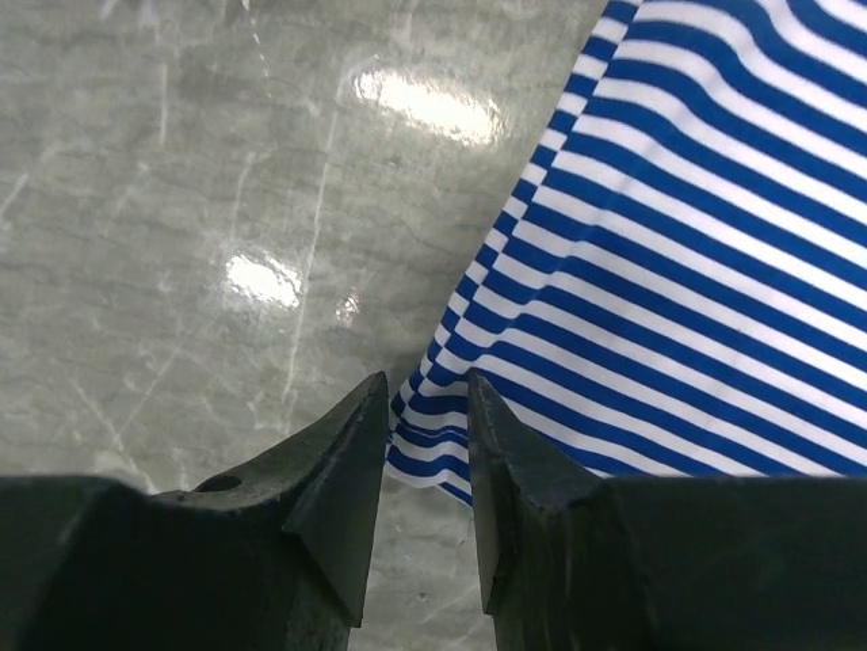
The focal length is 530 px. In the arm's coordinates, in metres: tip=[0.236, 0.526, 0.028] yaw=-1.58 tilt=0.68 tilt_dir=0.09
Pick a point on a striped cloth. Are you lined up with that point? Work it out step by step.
Striped cloth: at (660, 299)
Spot straight below the gripper: (425, 389)
Offset right in the picture ≈ 0.065 m
Offset up in the picture ≈ 0.025 m
Picture right, in the arm's axes = (cos(yaw), sin(yaw)) = (cos(-1.58), sin(-1.58)) = (-0.009, -1.000)
Picture up, in the arm's axes = (-sin(yaw), cos(yaw)) = (1.000, -0.009)
Move = offset right × picture right + offset up × picture up = 0.065 × (-0.009, -1.000) + 0.025 × (1.000, -0.009) = (0.024, -0.065) m
Target = tip + move = (0.236, 0.526) + (0.024, -0.065) = (0.260, 0.461) m
Length of the move = √(0.024² + (-0.065)²) = 0.069 m
Lined up (within 0.02 m)? 0.069 ≥ 0.02, so no
